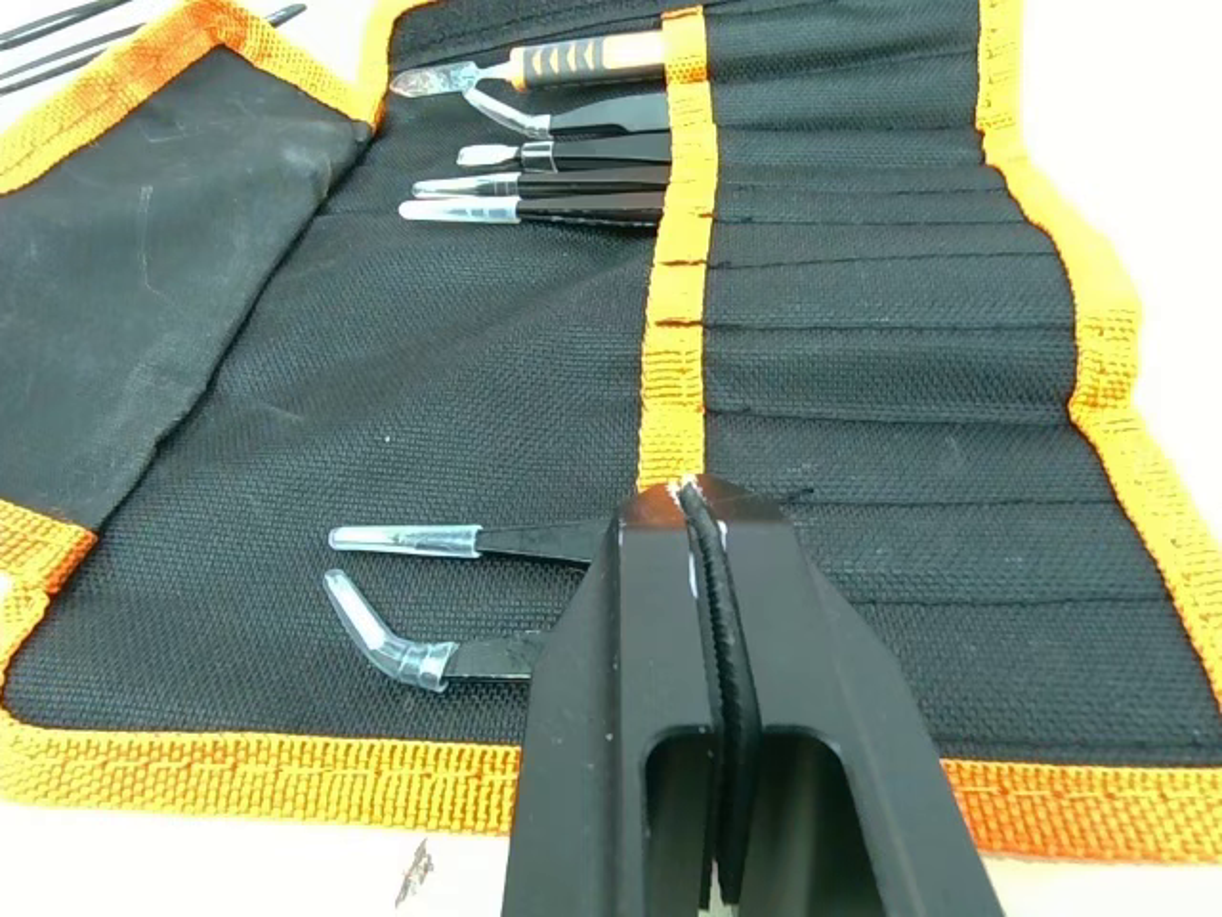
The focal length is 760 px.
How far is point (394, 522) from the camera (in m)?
0.117
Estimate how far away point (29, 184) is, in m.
0.147
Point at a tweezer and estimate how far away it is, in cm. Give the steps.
Pixel: (638, 148)
Opposite edges: (457, 160), (668, 148)
Span in the image = √((668 − 457)² + (160 − 148)²) = 211 px
Actual span ≈ 5.2 cm
Depth = focal length × actual span ÷ span in the image = 760 × 5.2 ÷ 211 = 18.7 cm
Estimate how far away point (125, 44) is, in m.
0.164
